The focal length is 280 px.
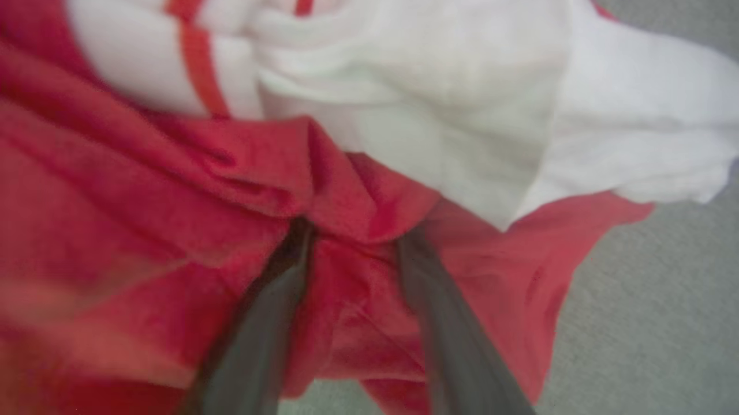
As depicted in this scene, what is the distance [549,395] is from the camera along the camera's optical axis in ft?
0.392

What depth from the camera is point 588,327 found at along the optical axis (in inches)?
4.65

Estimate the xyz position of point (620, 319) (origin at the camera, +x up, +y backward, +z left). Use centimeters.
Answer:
(-5.3, -11.9, -11.1)

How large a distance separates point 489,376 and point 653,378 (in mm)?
135

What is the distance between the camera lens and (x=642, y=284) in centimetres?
11.8

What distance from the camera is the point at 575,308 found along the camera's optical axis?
11.7cm

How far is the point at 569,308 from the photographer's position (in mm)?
117

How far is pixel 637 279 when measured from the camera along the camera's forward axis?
0.387ft

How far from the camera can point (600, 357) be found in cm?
11.9

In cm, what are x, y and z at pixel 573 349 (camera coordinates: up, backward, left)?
(-6.5, -11.9, -8.9)

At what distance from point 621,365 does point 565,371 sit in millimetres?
28

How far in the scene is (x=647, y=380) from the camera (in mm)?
122

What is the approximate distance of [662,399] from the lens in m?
0.123

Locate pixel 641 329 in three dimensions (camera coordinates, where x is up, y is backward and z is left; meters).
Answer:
(-0.058, -0.120, -0.122)
